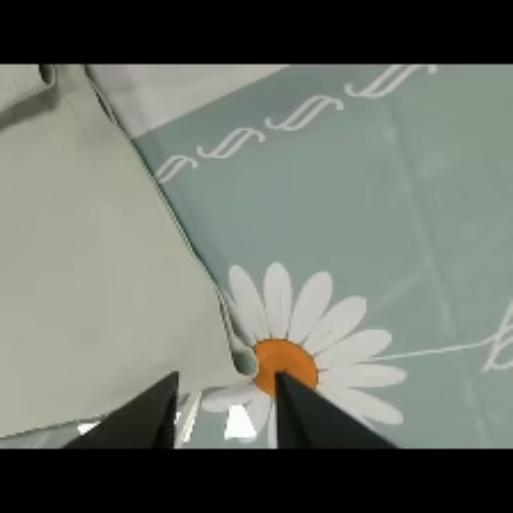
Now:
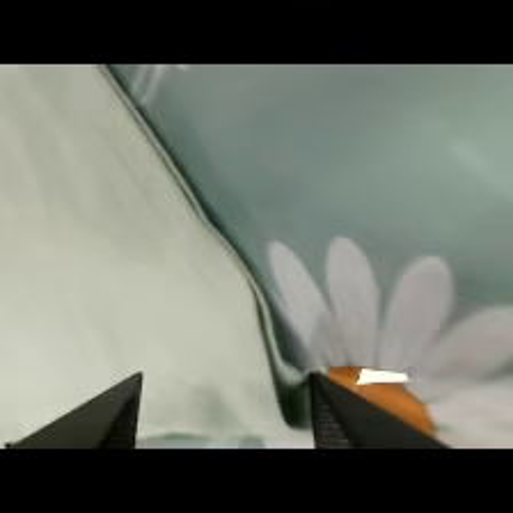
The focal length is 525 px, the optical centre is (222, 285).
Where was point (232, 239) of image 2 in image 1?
[207, 263]
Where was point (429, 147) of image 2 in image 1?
[321, 219]
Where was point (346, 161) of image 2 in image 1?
[281, 222]
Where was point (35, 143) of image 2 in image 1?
[71, 195]
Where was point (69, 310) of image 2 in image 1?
[57, 317]
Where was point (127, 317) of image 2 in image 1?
[112, 319]
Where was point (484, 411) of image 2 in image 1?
[342, 357]
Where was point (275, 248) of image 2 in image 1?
[235, 268]
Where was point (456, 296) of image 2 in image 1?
[331, 293]
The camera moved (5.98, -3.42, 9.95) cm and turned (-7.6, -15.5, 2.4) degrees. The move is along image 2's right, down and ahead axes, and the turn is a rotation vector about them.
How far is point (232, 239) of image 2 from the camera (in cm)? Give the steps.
In image 1: (207, 263)
Lens distortion: small
With the camera's turn undone = (207, 263) rotated by (7.6, 15.5, -2.4) degrees = (350, 188)
Disparity in x = 350 - 232 = 118 px
Pixels from centre = 350 - 222 = 128 px
Depth = (focal length * move right - pixels from centre * move ahead) / disparity = (525 * 5.98 - 128 * 9.95) / 118 = (3139.5 - 1273.6) / 118 = 1865.9 / 118 = 15.8 cm
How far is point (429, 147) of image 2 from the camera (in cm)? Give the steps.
In image 1: (321, 219)
Lens distortion: small
With the camera's turn undone = (321, 219) rotated by (7.6, 15.5, -2.4) degrees = (481, 128)
Disparity in x = 481 - 429 = 52 px
Pixels from centre = 481 - 222 = 259 px
Depth = (focal length * move right - pixels from centre * move ahead) / disparity = (525 * 5.98 - 259 * 9.95) / 52 = (3139.5 - 2577.05) / 52 = 562.45 / 52 = 10.8 cm
